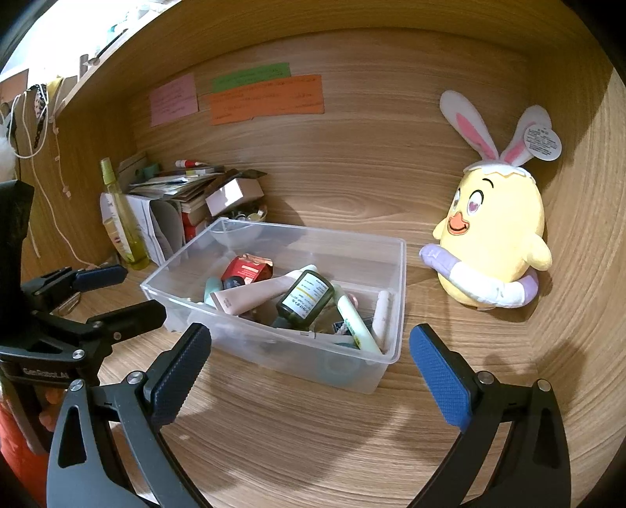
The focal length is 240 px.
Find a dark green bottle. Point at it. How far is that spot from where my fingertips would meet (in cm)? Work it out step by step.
Where the fingertips would meet: pixel (310, 326), depth ~ 12.9 cm
Dark green bottle: pixel (303, 299), depth ~ 23.7 cm
Ahead = object depth - fingertip depth = 23.7 - 12.9 = 10.8 cm
Right of the fingertips ~ -0.5 cm
Down from the fingertips ~ 0.3 cm
Straight-line distance = sqrt(ahead**2 + right**2 + down**2) = sqrt(10.8**2 + (-0.5)**2 + 0.3**2) = 10.8 cm
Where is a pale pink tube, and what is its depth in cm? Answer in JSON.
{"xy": [250, 295], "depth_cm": 24.4}
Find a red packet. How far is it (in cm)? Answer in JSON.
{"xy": [247, 270], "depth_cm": 30.7}
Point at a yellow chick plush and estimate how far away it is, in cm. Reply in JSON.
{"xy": [495, 242], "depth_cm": 18.7}
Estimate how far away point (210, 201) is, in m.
0.369
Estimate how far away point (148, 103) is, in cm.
36.6
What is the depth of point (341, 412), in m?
0.178
